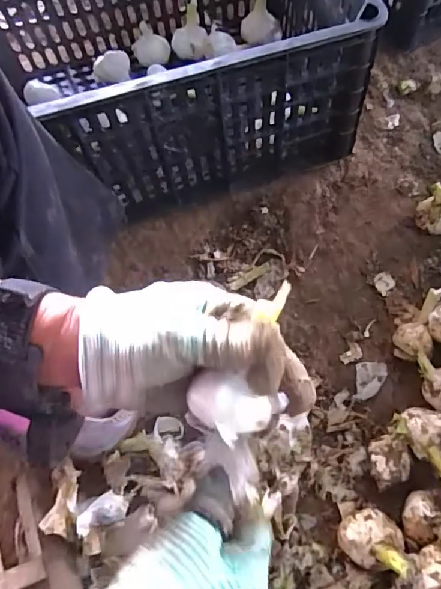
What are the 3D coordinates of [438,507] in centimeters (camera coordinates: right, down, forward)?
(22.6, 21.7, 48.5)

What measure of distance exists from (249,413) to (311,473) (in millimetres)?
318

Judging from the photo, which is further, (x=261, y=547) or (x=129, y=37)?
(x=129, y=37)

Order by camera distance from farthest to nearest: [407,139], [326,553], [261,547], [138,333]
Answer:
[407,139]
[326,553]
[261,547]
[138,333]

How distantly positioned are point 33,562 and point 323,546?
0.951 ft

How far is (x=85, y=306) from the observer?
0.27 metres

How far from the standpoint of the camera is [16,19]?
0.64 metres

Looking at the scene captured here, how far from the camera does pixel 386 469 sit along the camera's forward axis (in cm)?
50.7

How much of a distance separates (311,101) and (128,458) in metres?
0.46

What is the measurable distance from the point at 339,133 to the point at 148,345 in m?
0.46

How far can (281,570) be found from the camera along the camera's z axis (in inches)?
19.66

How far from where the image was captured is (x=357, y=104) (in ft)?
1.82

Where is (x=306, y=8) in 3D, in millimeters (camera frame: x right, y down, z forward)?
(121, -394, 631)

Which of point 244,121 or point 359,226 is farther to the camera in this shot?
point 359,226

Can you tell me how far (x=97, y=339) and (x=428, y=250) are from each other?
1.645 feet

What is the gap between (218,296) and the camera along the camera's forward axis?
0.27 metres

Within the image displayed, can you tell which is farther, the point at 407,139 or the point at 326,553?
the point at 407,139

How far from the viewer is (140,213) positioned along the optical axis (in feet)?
2.07

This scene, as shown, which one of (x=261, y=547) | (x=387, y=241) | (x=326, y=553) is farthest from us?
(x=387, y=241)

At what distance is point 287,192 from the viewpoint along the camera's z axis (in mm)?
636

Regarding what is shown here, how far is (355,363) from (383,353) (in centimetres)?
3.7

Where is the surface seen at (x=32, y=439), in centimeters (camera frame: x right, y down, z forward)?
(-10.2, 7.9, 28.8)

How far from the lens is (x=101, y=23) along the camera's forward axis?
67.9 cm
